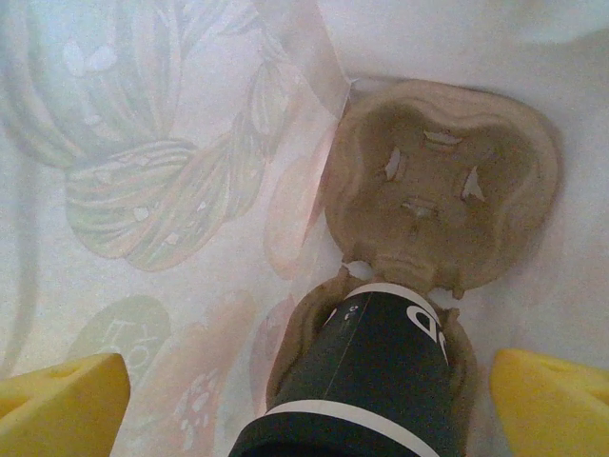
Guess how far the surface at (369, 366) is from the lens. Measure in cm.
Close to 12.2 centimetres.

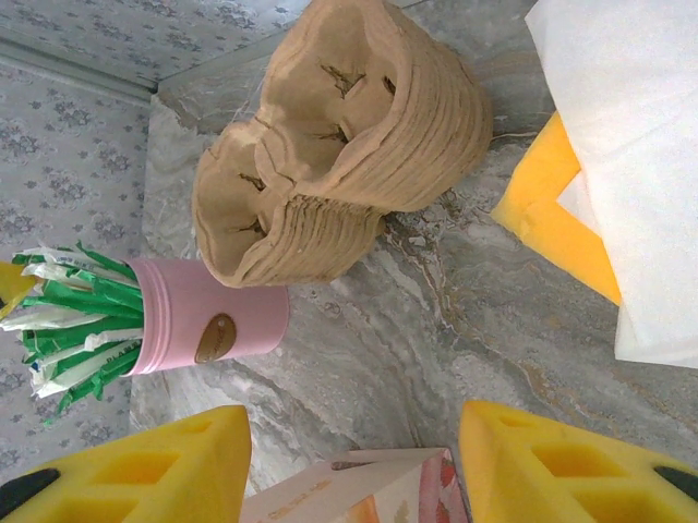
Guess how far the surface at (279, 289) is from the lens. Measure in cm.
Close to 45.5 centimetres.

